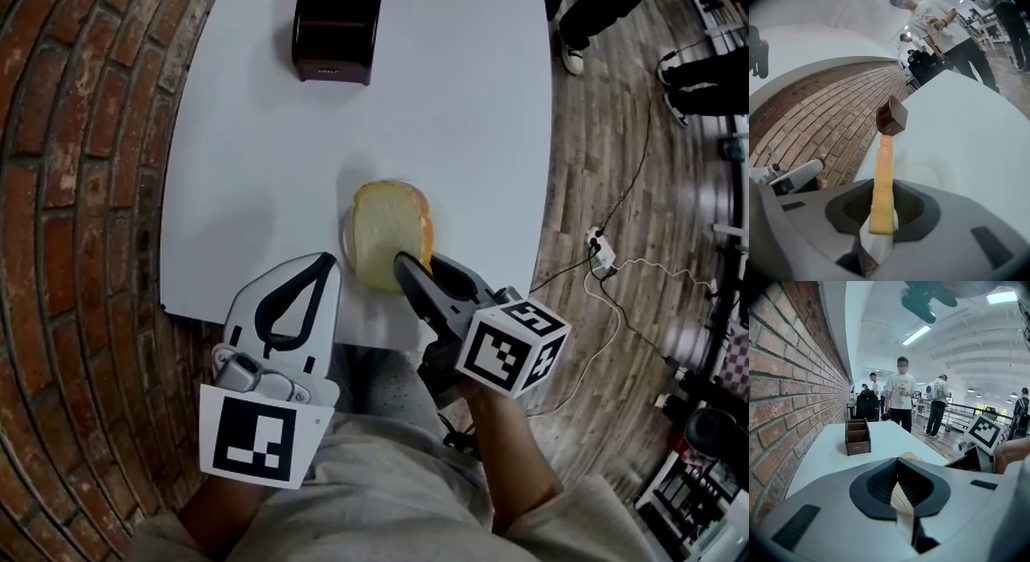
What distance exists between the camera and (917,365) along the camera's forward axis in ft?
10.965

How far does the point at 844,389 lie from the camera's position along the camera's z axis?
1.473 m

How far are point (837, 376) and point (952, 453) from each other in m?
2.438

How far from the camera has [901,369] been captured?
112.5 cm

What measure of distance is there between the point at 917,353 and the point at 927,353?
485mm

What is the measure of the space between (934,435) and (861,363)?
11.332 feet

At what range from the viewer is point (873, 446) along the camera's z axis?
394 millimetres

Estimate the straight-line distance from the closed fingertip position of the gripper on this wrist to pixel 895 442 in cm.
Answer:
34.5

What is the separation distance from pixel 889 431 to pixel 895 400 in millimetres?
770

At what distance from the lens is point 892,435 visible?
1.687 feet

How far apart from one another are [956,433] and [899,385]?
9.051 ft

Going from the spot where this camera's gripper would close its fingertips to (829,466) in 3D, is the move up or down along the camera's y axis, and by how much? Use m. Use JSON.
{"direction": "down", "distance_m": 0.109}

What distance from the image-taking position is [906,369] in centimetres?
113.3

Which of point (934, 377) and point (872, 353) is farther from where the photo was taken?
point (934, 377)

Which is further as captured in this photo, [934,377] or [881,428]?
[934,377]

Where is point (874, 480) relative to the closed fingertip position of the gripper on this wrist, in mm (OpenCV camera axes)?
(-32, 0, -46)

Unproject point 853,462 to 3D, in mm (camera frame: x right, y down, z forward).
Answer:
(-140, 155, 286)

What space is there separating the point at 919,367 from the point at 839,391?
151.81 inches

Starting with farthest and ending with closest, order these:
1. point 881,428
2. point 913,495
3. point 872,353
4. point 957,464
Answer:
point 872,353 → point 881,428 → point 957,464 → point 913,495

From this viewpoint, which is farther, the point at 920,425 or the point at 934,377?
the point at 934,377

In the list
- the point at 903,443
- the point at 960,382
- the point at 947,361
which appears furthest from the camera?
the point at 960,382

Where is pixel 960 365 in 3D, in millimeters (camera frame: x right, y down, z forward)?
(3868, -3119, 3059)

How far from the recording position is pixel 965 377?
3.774m

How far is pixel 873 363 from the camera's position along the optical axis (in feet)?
9.108

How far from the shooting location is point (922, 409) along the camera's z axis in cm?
412.9

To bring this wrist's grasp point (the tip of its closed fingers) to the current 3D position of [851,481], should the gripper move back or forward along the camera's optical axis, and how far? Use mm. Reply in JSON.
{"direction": "back", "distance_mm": 54}

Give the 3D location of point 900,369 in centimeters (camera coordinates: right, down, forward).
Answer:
(16.0, -79.3, 112.3)
